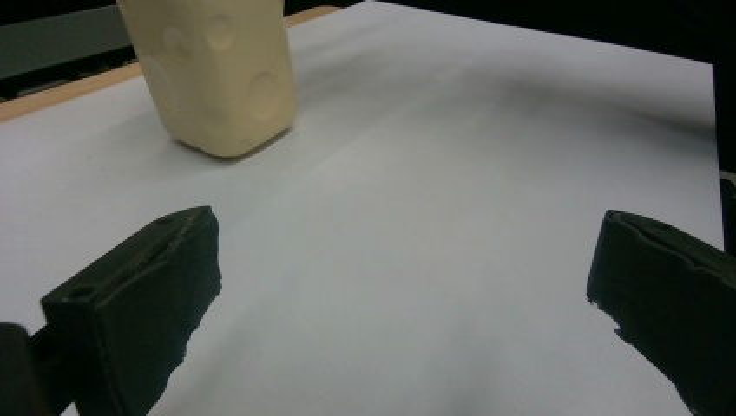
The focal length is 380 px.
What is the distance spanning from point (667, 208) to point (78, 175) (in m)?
0.399

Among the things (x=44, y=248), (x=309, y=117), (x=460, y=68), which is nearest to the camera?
(x=44, y=248)

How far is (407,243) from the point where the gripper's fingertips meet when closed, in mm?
106

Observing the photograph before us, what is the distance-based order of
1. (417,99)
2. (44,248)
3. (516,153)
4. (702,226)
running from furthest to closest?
(417,99)
(516,153)
(702,226)
(44,248)

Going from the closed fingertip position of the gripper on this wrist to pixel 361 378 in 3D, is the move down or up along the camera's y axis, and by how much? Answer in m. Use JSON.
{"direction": "down", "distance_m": 0.065}

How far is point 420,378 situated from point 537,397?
0.048 metres

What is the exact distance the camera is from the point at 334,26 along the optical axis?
53.2cm

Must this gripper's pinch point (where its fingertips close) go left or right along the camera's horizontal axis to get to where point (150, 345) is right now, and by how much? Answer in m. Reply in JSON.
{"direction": "left", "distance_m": 0.047}

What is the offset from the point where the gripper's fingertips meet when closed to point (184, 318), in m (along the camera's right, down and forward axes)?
(-0.045, 0.014, -0.040)

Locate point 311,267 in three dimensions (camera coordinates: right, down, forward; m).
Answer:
(-0.031, 0.032, 0.204)

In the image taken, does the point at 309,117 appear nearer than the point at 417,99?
Yes

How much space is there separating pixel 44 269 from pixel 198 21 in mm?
157

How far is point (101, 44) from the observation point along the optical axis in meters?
1.497

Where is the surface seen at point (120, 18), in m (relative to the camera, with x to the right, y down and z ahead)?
(-1.006, -0.774, 1.517)

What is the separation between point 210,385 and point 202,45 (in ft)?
0.595

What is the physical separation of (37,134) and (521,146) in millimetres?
388

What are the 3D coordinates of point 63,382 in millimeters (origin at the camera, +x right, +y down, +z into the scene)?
(-45, 26, 55)

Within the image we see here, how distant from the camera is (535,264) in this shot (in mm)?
209

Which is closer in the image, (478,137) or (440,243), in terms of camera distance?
(440,243)

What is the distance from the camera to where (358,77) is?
0.399m

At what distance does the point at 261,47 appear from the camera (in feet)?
0.804

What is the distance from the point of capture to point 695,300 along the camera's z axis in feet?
0.217

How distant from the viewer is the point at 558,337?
17.5 centimetres

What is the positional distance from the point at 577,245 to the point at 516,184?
6.1cm

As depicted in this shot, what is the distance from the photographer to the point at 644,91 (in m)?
0.388

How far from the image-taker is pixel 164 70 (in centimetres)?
24.0
